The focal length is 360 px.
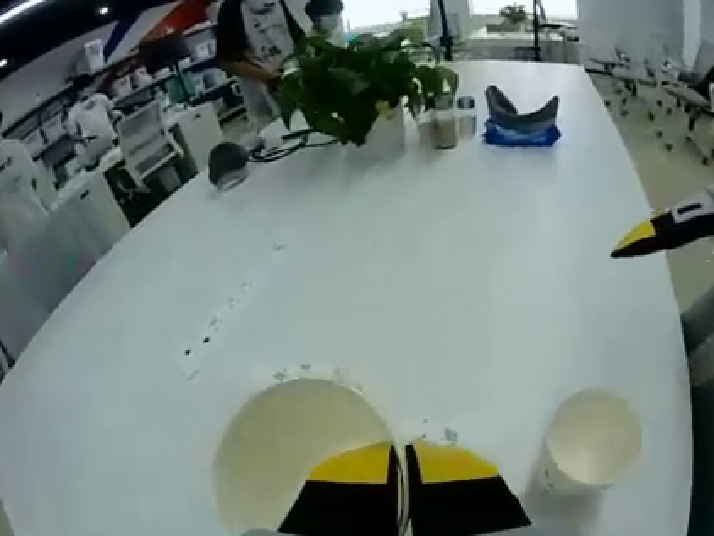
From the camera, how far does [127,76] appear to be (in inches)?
147.75

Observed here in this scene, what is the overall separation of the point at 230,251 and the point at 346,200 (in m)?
0.233

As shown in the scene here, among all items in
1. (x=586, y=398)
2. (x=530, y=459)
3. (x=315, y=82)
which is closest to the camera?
(x=586, y=398)

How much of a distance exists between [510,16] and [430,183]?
3946 mm

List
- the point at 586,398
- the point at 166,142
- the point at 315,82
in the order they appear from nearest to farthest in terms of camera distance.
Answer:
the point at 586,398 < the point at 315,82 < the point at 166,142

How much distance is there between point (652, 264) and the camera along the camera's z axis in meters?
0.368

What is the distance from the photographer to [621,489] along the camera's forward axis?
0.198m

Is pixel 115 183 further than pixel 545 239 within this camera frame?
Yes

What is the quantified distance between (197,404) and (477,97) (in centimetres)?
114.4

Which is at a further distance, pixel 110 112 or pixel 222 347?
pixel 110 112

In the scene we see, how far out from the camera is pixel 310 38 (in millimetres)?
692

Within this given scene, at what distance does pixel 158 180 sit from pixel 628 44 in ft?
18.989

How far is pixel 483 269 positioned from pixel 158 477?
48.1 centimetres

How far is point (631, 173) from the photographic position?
0.537 metres

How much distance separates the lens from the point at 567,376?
0.988 feet

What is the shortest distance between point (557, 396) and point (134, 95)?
5.553 m

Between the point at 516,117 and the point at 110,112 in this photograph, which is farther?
the point at 110,112

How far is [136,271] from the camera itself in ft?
2.212

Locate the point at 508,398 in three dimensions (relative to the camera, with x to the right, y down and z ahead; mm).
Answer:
(143, 126, 305)

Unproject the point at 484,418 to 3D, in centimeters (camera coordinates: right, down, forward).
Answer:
(11.6, 14.1, 29.7)

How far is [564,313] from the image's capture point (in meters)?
0.358

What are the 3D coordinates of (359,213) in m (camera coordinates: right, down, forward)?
(0.004, -0.093, 0.613)

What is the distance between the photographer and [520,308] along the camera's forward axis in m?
0.380
